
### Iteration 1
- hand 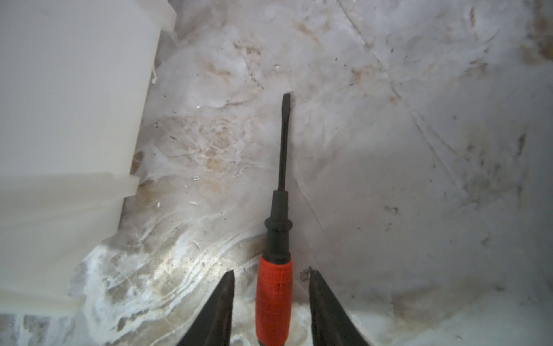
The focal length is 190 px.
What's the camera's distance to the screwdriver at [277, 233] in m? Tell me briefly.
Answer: Roughly 0.100 m.

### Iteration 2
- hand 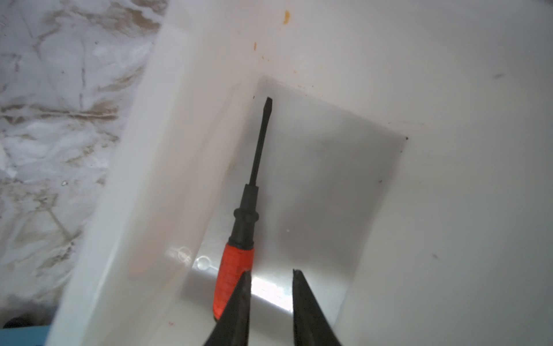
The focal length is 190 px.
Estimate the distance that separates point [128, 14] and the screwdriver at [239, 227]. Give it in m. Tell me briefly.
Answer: I'd say 0.146 m.
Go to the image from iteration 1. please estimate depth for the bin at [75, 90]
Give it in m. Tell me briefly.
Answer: It's 0.075 m away.
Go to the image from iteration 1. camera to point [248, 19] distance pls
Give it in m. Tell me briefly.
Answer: Roughly 0.110 m.
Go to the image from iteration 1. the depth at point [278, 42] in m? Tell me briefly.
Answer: Approximately 0.109 m.
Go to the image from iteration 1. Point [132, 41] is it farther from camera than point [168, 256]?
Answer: No
